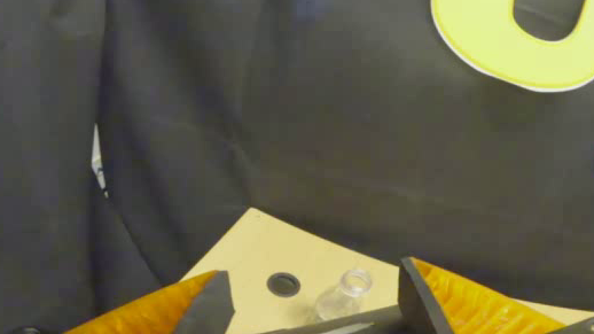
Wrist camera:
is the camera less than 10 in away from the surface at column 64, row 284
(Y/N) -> N
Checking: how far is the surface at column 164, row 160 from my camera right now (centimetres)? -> around 74.6 cm
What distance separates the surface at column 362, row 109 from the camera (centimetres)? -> around 55.7 cm
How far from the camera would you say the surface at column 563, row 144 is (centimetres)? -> around 48.0 cm
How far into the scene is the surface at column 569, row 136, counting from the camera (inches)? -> around 18.5 in
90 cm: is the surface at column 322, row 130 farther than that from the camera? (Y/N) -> N
